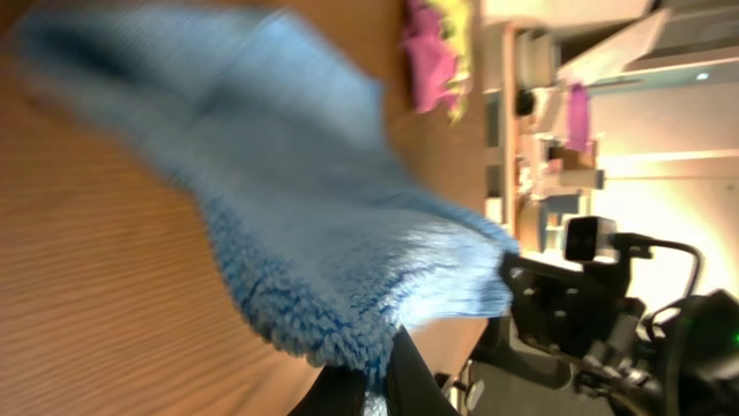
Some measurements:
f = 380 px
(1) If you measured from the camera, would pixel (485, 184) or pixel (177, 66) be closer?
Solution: pixel (177, 66)
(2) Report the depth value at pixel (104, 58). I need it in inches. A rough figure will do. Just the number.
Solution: 7
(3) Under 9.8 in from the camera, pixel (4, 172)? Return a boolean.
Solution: True
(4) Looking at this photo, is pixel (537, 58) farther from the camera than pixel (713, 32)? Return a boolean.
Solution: False
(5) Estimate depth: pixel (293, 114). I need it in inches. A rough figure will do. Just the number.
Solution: 12
